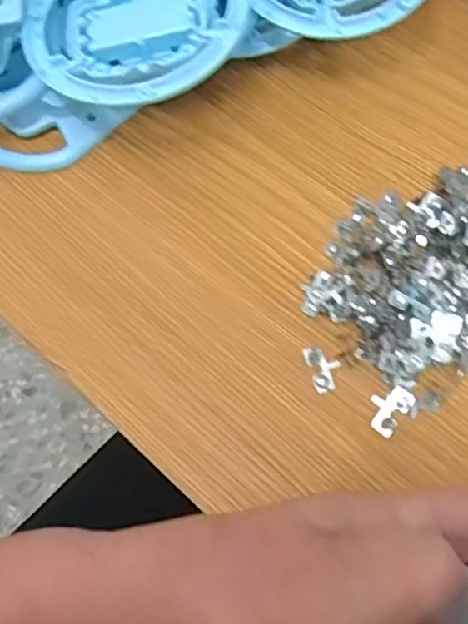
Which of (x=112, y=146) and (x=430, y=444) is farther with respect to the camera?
(x=112, y=146)

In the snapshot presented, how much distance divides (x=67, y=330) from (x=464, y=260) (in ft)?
0.608

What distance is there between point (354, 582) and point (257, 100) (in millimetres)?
252

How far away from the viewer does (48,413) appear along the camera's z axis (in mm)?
1084

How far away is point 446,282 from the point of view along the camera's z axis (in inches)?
11.55

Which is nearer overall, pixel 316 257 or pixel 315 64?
pixel 316 257

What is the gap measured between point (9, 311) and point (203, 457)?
117 mm

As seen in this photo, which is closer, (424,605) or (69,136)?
(424,605)

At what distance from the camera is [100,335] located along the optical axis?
0.301 metres

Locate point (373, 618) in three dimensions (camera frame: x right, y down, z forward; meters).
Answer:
(0.036, 0.080, 0.170)

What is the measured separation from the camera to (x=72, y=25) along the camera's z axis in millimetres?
311

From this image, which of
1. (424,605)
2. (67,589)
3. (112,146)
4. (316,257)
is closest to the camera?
(424,605)

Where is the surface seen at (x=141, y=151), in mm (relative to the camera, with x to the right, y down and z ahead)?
(-48, -83, 338)

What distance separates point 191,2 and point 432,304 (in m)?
0.182

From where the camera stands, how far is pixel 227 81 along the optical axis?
13.73 inches

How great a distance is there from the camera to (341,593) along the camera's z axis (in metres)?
0.171

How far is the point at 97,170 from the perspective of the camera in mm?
337

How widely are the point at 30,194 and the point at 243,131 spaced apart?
4.51 inches

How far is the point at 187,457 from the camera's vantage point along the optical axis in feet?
0.927

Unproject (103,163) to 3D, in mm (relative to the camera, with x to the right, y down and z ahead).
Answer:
(-68, -78, 339)

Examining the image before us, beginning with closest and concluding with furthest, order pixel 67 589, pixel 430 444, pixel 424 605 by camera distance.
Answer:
pixel 424 605 → pixel 67 589 → pixel 430 444

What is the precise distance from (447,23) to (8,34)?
0.755 ft

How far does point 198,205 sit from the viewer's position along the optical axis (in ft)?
1.059
